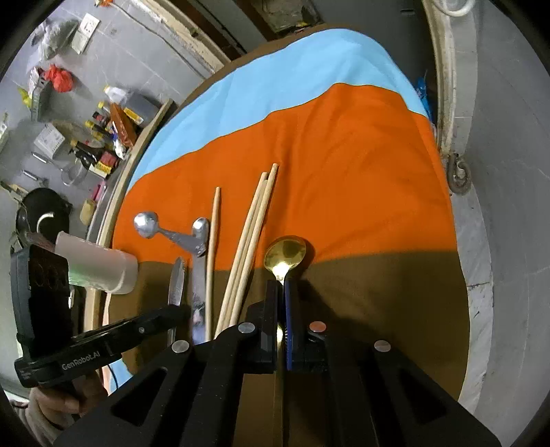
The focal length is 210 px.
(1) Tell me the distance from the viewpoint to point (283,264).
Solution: 0.127 m
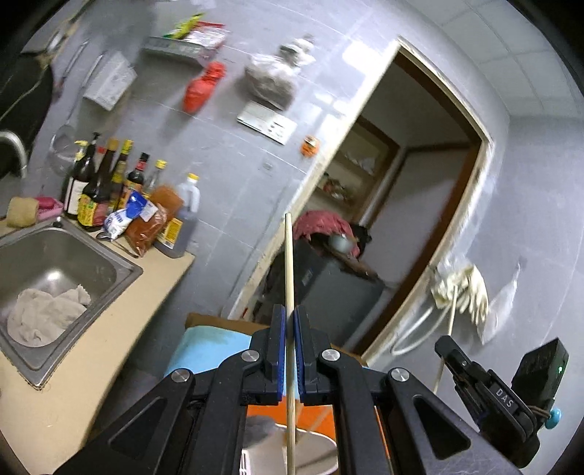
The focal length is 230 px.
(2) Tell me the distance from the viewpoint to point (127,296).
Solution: 0.384 m
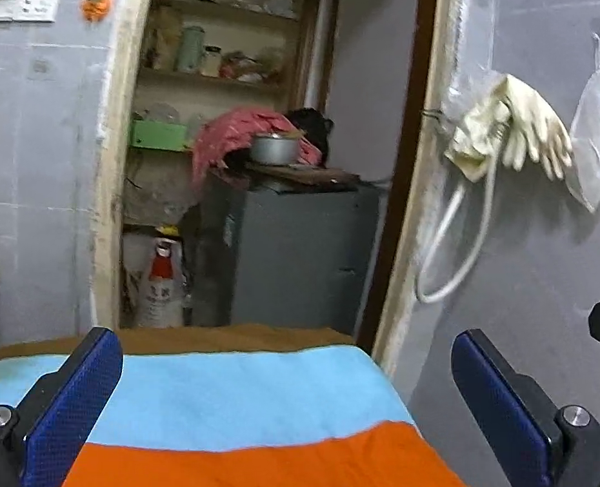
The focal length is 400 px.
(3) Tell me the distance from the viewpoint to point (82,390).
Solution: 0.083 m
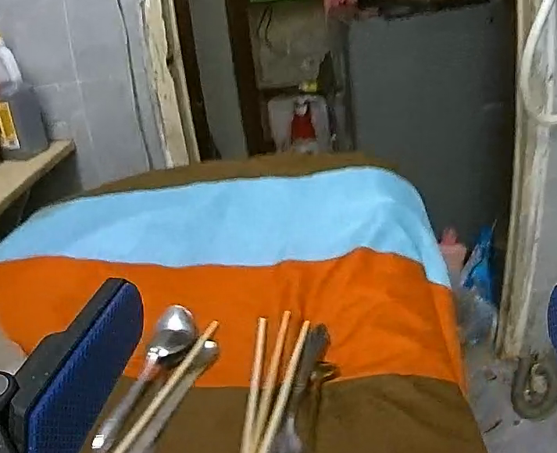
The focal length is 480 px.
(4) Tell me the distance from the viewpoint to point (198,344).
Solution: 0.390 m
